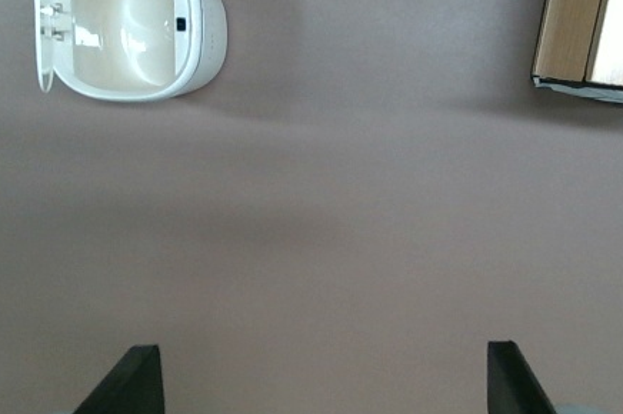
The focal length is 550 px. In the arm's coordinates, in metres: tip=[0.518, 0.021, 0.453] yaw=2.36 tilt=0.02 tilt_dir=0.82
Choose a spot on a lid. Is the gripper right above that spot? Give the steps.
Lid: pixel (46, 40)
Spot straight below the gripper: (358, 136)
Error right in the picture ≈ -0.253 m
Error up in the picture ≈ 0.104 m
Picture right, in the arm's axes = (cos(yaw), sin(yaw)) = (cos(2.36), sin(2.36)) = (-0.710, 0.704)
Picture up, in the arm's axes = (-sin(yaw), cos(yaw)) = (-0.704, -0.710)
Move = error right × picture right + error up × picture up = -0.253 × (-0.710, 0.704) + 0.104 × (-0.704, -0.710) = (0.106, -0.252) m
Target = tip + move = (0.518, 0.021) + (0.106, -0.252) = (0.624, -0.231) m
Length of the move = √(0.106² + (-0.252)²) = 0.273 m
Lined up (within 0.02 m)? 0.273 ≥ 0.02, so no
